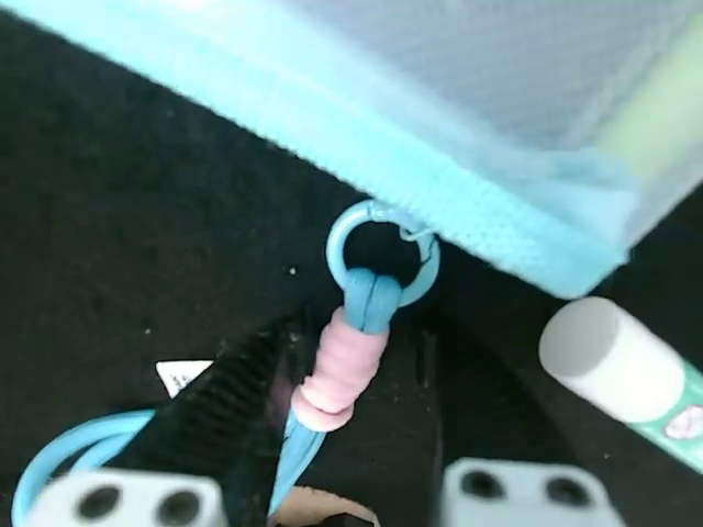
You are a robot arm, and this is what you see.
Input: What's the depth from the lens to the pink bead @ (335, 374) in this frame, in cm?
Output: 12.4
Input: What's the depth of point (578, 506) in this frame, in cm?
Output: 7.3
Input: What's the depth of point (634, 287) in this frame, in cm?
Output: 11.3
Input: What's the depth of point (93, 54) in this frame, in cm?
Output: 10.2
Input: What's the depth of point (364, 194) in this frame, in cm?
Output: 11.4
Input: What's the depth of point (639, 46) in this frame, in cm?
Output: 8.8
